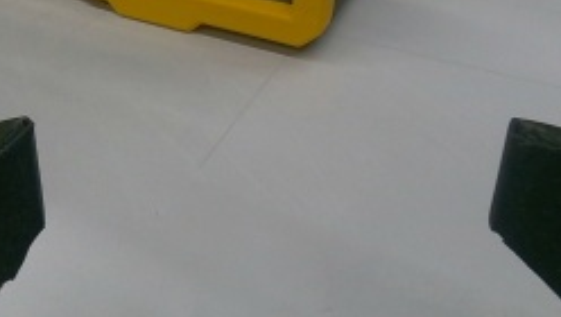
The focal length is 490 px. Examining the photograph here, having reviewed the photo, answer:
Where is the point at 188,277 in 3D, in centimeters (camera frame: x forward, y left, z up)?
(16.3, 3.1, -3.9)

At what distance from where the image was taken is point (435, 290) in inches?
6.75

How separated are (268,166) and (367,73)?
0.304ft

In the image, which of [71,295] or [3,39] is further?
[3,39]

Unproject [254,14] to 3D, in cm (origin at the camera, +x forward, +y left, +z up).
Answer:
(25.6, 1.4, 7.6)

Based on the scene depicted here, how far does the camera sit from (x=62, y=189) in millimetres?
184

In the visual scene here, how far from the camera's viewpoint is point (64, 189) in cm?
18.5

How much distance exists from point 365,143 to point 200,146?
0.073 m

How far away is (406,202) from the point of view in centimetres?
20.0

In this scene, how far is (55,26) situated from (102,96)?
0.263ft

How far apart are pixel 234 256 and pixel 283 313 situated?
26 millimetres

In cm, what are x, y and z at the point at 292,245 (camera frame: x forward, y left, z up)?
(17.8, -0.4, -3.1)

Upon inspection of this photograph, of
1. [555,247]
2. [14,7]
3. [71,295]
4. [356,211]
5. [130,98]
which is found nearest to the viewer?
[555,247]

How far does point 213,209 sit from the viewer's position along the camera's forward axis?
18.6 centimetres

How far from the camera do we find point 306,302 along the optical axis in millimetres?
162

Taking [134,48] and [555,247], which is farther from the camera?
[134,48]

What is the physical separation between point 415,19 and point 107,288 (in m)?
0.249

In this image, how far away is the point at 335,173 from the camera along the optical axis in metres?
0.208

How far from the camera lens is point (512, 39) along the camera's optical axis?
306 mm

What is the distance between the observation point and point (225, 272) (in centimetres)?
16.6

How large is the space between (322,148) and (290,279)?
0.225ft

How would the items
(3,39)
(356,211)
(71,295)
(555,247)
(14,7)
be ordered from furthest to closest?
1. (14,7)
2. (3,39)
3. (356,211)
4. (71,295)
5. (555,247)

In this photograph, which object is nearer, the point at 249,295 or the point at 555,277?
the point at 555,277
